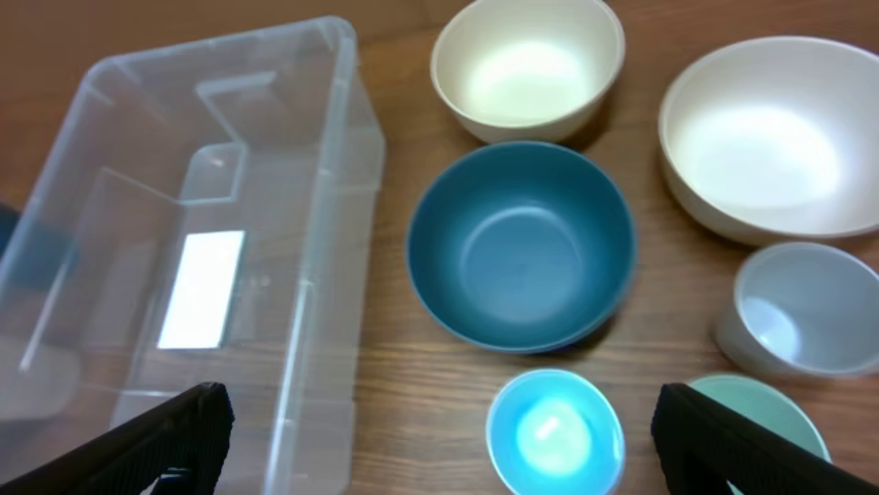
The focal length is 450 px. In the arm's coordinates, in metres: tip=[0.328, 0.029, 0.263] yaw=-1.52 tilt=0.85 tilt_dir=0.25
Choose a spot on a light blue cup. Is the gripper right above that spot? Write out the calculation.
Light blue cup: pixel (552, 429)
Where the gripper would land: (512, 428)
Offset right in the picture ≈ 0.028 m
Offset up in the picture ≈ 0.000 m
Picture right, in the arm's axes = (cos(yaw), sin(yaw)) = (cos(-1.52), sin(-1.52)) = (0.051, -0.999)
Picture up, in the arm's axes = (-sin(yaw), cos(yaw)) = (0.999, 0.051)
Move = offset right · picture right + offset up · picture up = 0.028 · (0.051, -0.999) + 0.000 · (0.999, 0.051) = (0.001, -0.028) m
Goal = tip + move = (0.328, 0.029) + (0.001, -0.028) = (0.329, 0.001) m
Distance to move = √(0.001² + (-0.028)²) = 0.028 m
Lined up (within 0.02 m)? 0.028 ≥ 0.02, so no
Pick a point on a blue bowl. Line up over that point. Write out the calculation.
Blue bowl: pixel (522, 248)
Where the gripper would land: (512, 428)
Offset right in the picture ≈ 0.016 m
Offset up in the picture ≈ 0.147 m
Picture right, in the arm's axes = (cos(yaw), sin(yaw)) = (cos(-1.52), sin(-1.52)) = (0.051, -0.999)
Picture up, in the arm's axes = (-sin(yaw), cos(yaw)) = (0.999, 0.051)
Move = offset right · picture right + offset up · picture up = 0.016 · (0.051, -0.999) + 0.147 · (0.999, 0.051) = (0.148, -0.008) m
Goal = tip + move = (0.328, 0.029) + (0.148, -0.008) = (0.476, 0.021) m
Distance to move = √(0.148² + (-0.008)²) = 0.148 m
Lined up to begin with (within 0.02 m)? 0.148 ≥ 0.02, so no
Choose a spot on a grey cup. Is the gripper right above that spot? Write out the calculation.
Grey cup: pixel (805, 310)
Where the gripper would land: (512, 428)
Offset right in the picture ≈ 0.203 m
Offset up in the picture ≈ 0.075 m
Picture right, in the arm's axes = (cos(yaw), sin(yaw)) = (cos(-1.52), sin(-1.52)) = (0.051, -0.999)
Picture up, in the arm's axes = (-sin(yaw), cos(yaw)) = (0.999, 0.051)
Move = offset right · picture right + offset up · picture up = 0.203 · (0.051, -0.999) + 0.075 · (0.999, 0.051) = (0.085, -0.199) m
Goal = tip + move = (0.328, 0.029) + (0.085, -0.199) = (0.413, -0.170) m
Distance to move = √(0.085² + (-0.199)²) = 0.216 m
Lined up (within 0.02 m)? 0.216 ≥ 0.02, so no
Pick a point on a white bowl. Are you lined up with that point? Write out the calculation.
White bowl: pixel (776, 131)
Where the gripper would land: (512, 428)
Offset right in the picture ≈ 0.235 m
Offset up in the picture ≈ 0.234 m
Picture right, in the arm's axes = (cos(yaw), sin(yaw)) = (cos(-1.52), sin(-1.52)) = (0.051, -0.999)
Picture up, in the arm's axes = (-sin(yaw), cos(yaw)) = (0.999, 0.051)
Move = offset right · picture right + offset up · picture up = 0.235 · (0.051, -0.999) + 0.234 · (0.999, 0.051) = (0.246, -0.223) m
Goal = tip + move = (0.328, 0.029) + (0.246, -0.223) = (0.574, -0.194) m
Distance to move = √(0.246² + (-0.223)²) = 0.332 m
Lined up (within 0.02 m)? 0.332 ≥ 0.02, so no
